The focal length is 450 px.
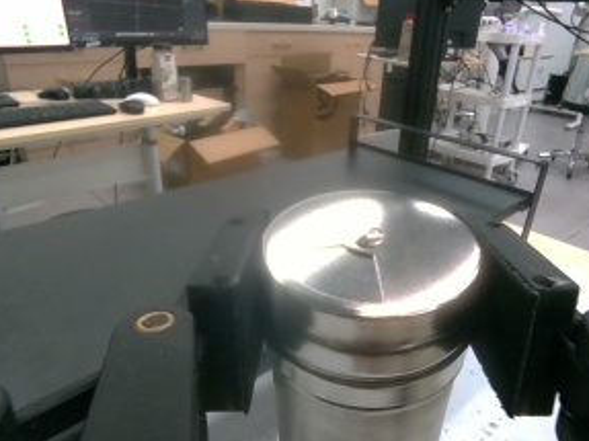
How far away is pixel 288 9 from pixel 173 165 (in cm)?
134.6

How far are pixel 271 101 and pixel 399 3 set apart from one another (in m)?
1.114

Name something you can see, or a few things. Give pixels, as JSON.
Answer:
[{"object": "round shiny metal canister", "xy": [372, 323]}]

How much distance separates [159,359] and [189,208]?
287 millimetres

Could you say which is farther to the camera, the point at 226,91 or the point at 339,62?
the point at 339,62

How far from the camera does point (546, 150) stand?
11.025 feet

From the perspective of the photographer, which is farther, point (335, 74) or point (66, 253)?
point (335, 74)

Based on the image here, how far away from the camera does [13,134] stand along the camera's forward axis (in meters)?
1.143

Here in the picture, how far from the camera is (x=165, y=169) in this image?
96.52 inches

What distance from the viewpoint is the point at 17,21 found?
1.362m

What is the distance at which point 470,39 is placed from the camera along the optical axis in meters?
2.272

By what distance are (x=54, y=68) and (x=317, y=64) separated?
1.636 metres

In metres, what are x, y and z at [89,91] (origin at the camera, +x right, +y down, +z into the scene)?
(-0.685, -0.432, 1.534)

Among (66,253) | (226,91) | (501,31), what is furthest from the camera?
(226,91)

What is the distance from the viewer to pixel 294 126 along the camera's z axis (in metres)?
2.899

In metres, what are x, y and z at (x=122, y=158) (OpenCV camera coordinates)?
(-0.670, -0.239, 1.778)

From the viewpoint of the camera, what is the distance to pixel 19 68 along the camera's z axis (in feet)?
6.947

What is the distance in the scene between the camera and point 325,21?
129.72 inches
